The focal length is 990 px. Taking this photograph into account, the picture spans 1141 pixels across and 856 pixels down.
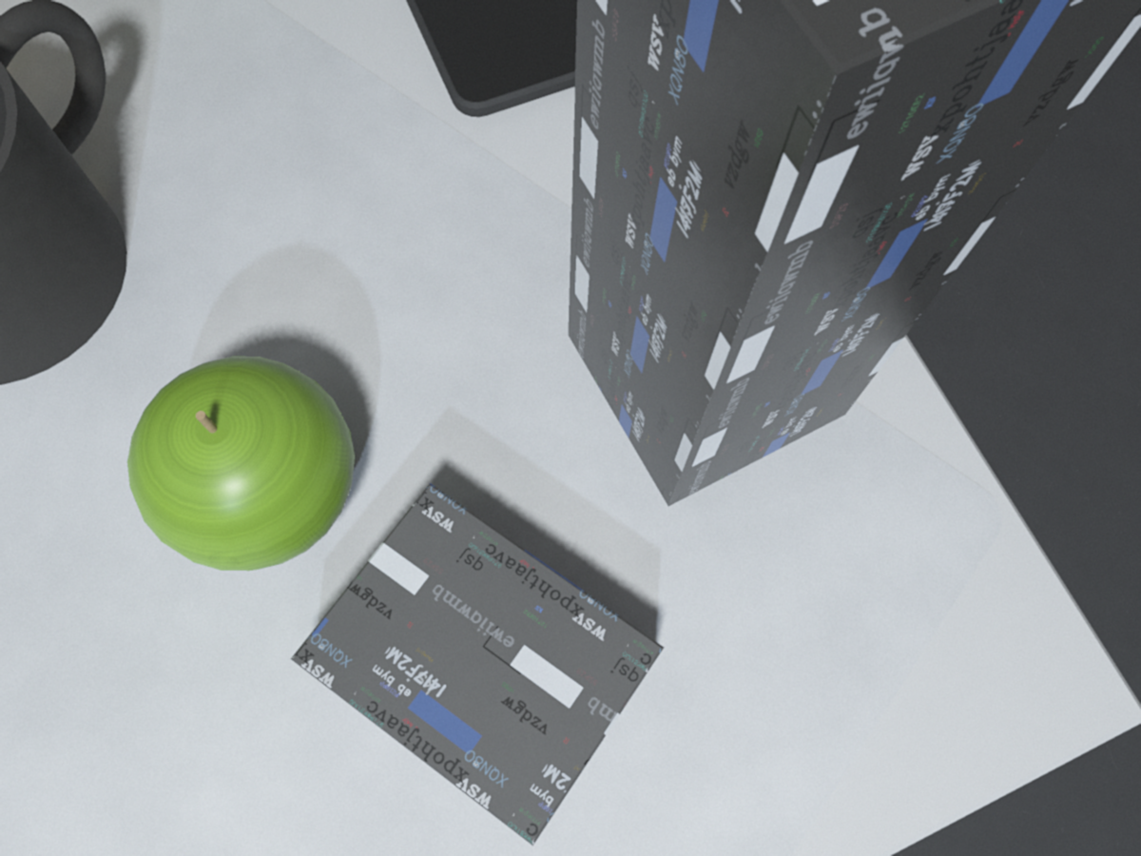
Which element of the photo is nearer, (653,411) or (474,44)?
(653,411)

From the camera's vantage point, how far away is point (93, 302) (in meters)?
0.34

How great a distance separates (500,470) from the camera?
33.0 cm

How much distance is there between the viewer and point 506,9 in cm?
38.9

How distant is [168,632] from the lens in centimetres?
31.0

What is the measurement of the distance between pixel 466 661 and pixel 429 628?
0.047 ft

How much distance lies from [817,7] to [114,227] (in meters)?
0.29

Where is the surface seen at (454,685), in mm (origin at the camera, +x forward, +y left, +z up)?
(278, 32, -72)

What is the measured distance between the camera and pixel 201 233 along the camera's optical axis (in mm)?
361

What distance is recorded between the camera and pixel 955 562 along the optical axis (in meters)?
0.32

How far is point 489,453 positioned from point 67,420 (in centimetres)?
14.3

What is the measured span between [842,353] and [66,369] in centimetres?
25.9

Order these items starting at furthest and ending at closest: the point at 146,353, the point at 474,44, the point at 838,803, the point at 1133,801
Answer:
the point at 1133,801, the point at 474,44, the point at 146,353, the point at 838,803

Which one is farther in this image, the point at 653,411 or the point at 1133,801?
the point at 1133,801

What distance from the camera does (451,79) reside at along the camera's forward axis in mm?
377

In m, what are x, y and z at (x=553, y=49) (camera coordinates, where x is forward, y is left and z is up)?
(0.383, 0.006, 0.146)

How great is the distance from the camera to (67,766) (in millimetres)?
296
